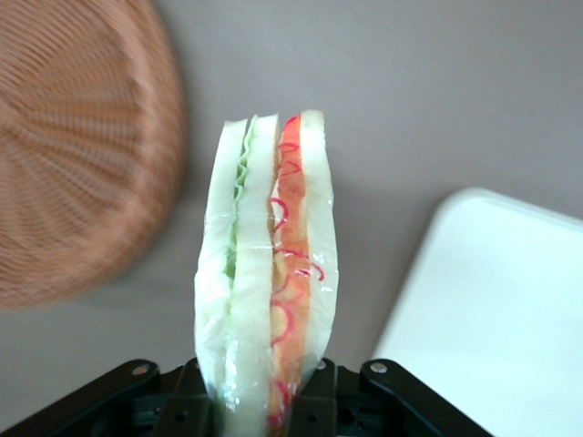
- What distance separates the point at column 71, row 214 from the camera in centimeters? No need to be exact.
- ~29 cm
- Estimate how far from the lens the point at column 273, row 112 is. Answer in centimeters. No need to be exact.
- ~28 cm
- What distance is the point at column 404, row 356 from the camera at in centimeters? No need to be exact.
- ~34 cm
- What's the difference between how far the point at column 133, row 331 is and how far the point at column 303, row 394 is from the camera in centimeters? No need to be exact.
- ~24 cm
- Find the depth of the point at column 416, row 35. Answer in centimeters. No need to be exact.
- ~27 cm
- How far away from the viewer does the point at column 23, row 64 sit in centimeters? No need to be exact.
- ~26 cm
